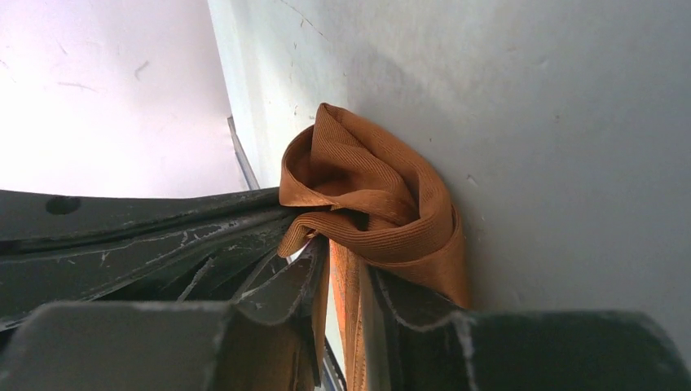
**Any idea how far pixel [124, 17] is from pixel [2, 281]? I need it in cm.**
53.6 cm

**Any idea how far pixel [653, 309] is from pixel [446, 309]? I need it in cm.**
3.4 cm

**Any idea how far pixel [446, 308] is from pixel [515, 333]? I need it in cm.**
4.4 cm

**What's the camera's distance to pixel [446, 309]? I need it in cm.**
7.3 cm

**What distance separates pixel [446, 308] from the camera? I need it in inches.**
2.9 in

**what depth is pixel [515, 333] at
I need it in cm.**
3.2 cm

